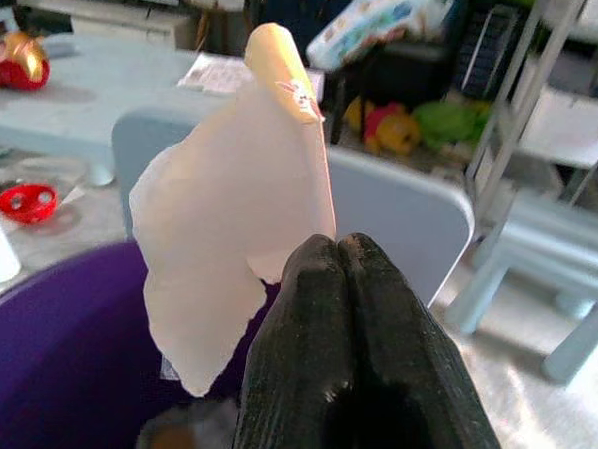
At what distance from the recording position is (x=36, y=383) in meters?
0.317

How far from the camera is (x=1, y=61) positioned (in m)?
0.777

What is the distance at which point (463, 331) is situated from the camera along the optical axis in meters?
1.032

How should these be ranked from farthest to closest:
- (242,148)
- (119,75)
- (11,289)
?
(119,75), (11,289), (242,148)

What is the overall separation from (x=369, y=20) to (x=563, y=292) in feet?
3.125

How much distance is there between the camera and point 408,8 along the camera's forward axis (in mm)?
1135

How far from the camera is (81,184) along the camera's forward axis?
4.437 feet

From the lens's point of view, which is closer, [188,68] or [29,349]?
[29,349]

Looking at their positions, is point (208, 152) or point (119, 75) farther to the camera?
point (119, 75)

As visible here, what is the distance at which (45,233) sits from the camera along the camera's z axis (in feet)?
3.822

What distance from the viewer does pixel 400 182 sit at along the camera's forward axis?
1.228ft

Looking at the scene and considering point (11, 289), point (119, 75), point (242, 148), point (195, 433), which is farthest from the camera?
point (119, 75)

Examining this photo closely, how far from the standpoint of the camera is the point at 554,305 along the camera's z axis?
1151 millimetres

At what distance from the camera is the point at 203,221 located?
140 millimetres

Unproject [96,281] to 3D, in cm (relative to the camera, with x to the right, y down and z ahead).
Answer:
(-16.3, 4.6, 32.6)

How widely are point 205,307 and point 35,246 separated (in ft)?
3.944

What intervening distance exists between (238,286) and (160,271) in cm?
3.0

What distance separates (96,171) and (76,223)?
0.205 meters

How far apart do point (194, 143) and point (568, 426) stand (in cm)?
108.6

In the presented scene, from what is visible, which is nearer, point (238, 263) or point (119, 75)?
point (238, 263)

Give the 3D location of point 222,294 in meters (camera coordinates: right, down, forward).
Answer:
(-0.027, 0.025, 0.145)

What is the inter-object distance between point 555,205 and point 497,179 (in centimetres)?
19.1

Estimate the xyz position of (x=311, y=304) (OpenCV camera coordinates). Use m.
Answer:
(0.002, 0.012, 0.064)
